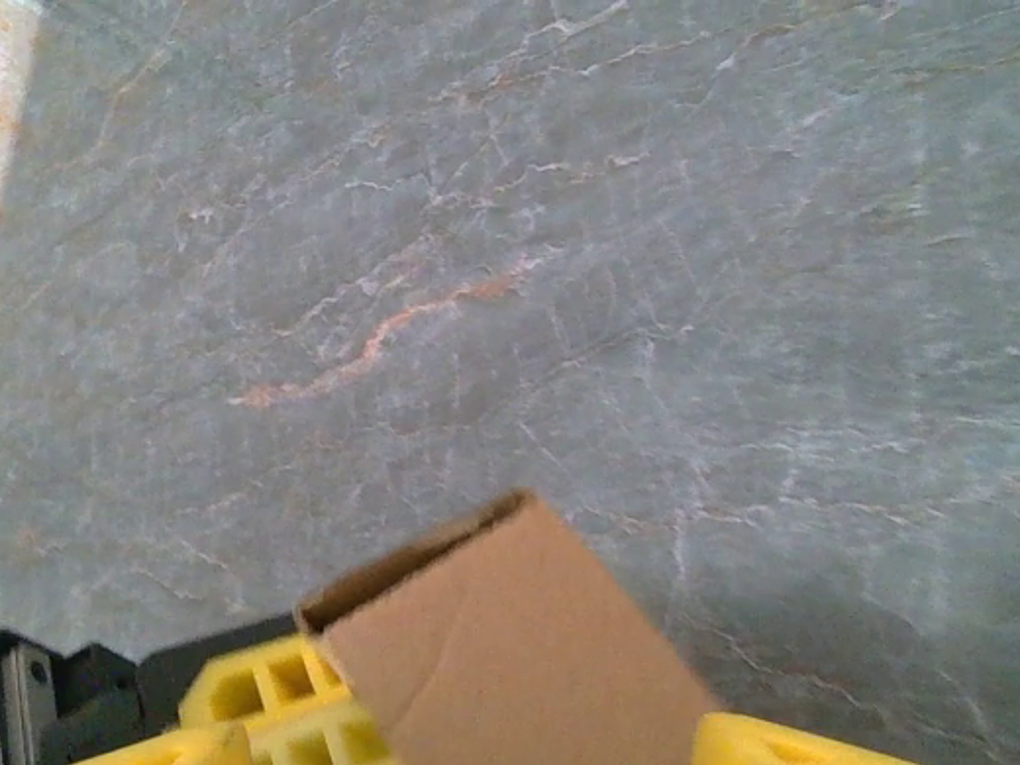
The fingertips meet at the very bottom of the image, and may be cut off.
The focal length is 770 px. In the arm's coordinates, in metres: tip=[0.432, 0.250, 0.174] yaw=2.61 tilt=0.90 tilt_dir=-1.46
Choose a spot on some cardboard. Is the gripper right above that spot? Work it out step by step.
Cardboard: at (538, 707)
Going straight down, the gripper lands at: (479, 750)
Gap right in the image ≈ 0.004 m
Gap up in the image ≈ 0.005 m
Image right, in the arm's axes = (cos(yaw), sin(yaw)) = (cos(2.61), sin(2.61)) = (-0.862, 0.507)
Image up, in the arm's axes = (-sin(yaw), cos(yaw)) = (-0.507, -0.862)
Move = gap right * image right + gap up * image up = 0.004 * (-0.862, 0.507) + 0.005 * (-0.507, -0.862) = (-0.006, -0.002) m
Target = tip + move = (0.432, 0.250) + (-0.006, -0.002) = (0.426, 0.248) m
Distance to move = sqrt((-0.006)^2 + (-0.002)^2) = 0.006 m
Lined up (within 0.02 m)? 0.006 < 0.02, so yes
